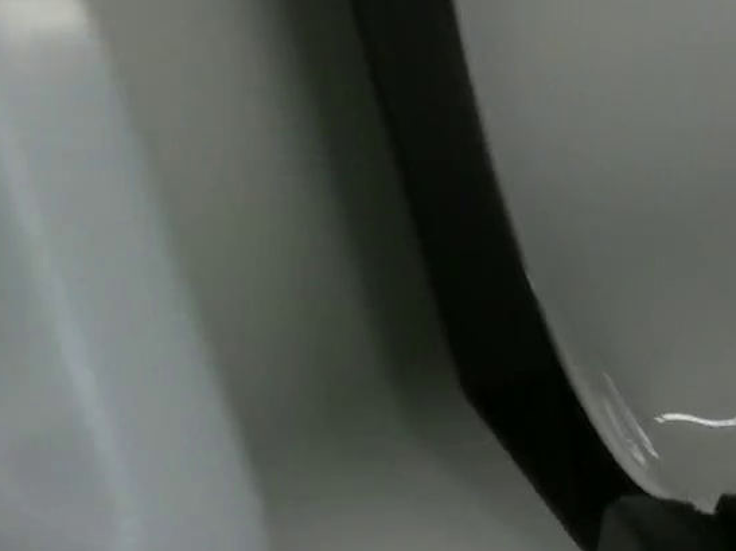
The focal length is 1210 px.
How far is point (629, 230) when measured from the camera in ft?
1.29

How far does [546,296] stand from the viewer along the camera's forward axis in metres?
0.38

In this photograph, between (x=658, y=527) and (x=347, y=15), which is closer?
(x=658, y=527)

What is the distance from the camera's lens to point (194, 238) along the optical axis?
330 millimetres

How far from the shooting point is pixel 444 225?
0.34 m

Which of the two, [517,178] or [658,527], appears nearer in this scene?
[658,527]

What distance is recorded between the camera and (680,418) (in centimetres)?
39.1

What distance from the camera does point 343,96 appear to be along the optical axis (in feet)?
1.17

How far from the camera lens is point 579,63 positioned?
0.39 m

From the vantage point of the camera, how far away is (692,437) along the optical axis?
0.39m

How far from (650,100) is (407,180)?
10.7cm

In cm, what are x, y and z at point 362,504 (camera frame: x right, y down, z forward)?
(-0.2, 6.4, 34.1)

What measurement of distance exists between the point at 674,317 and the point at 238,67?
0.16m

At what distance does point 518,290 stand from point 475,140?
0.144ft

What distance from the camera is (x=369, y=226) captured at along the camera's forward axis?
354mm

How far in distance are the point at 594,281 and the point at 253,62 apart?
0.13 metres

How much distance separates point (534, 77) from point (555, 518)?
0.14 meters

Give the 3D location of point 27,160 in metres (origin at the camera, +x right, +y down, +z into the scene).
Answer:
(-0.057, -0.019, 0.199)

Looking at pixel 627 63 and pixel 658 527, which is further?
pixel 627 63

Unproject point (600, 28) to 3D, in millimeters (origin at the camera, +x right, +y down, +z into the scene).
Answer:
(73, -79, 399)

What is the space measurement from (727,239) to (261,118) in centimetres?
16.2
